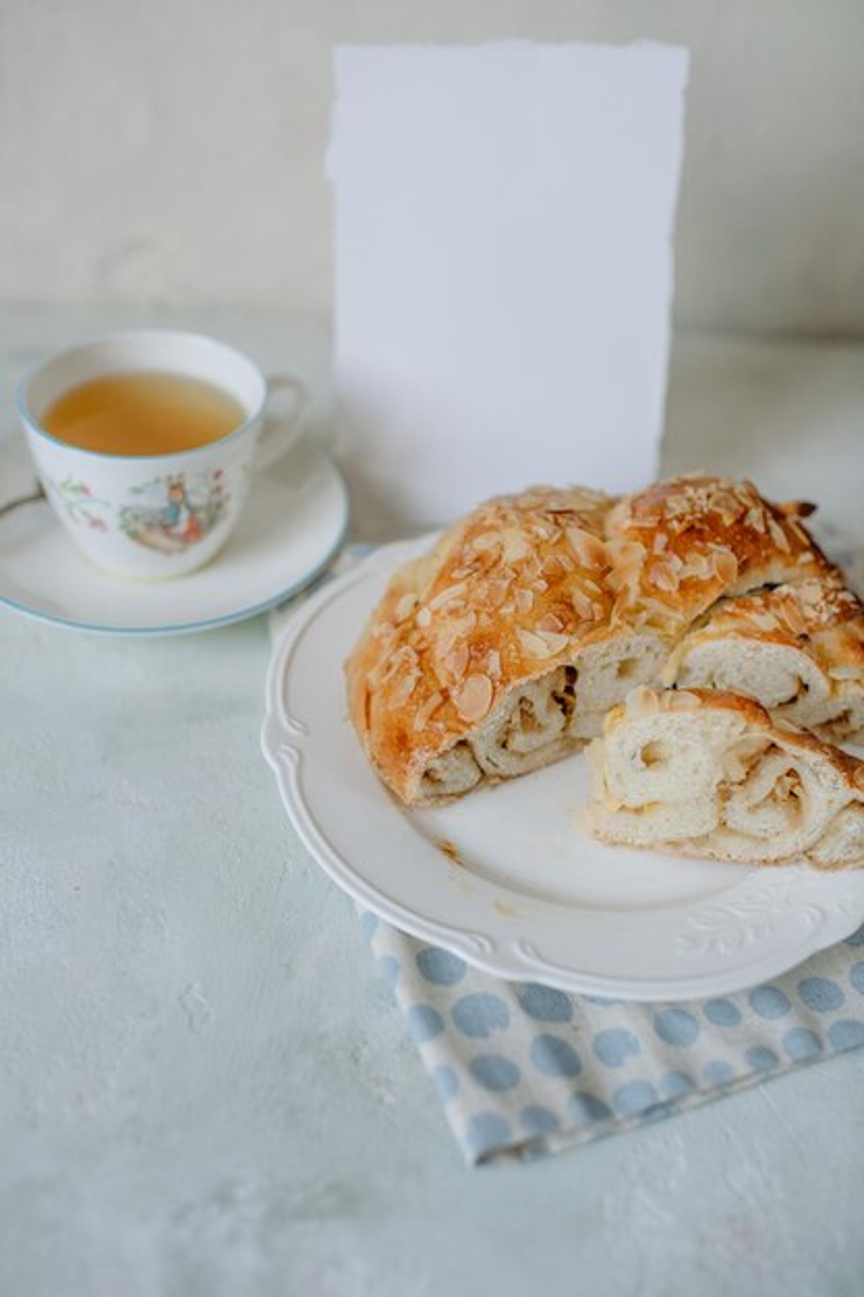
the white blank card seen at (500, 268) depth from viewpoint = 731 millimetres
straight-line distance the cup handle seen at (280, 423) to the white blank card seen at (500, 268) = 108 millimetres
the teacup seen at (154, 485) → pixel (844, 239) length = 318 millimetres
